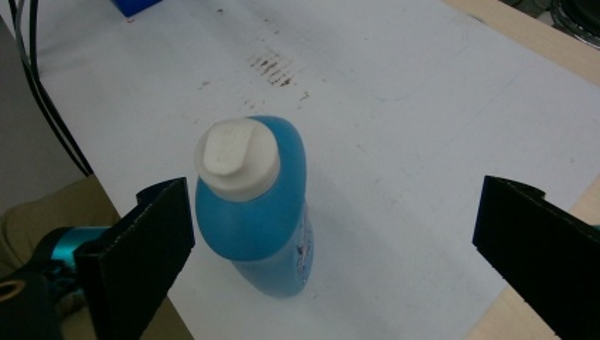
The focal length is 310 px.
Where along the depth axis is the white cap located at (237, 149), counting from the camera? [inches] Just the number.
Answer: 4.7
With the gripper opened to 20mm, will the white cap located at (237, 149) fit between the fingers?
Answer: nope
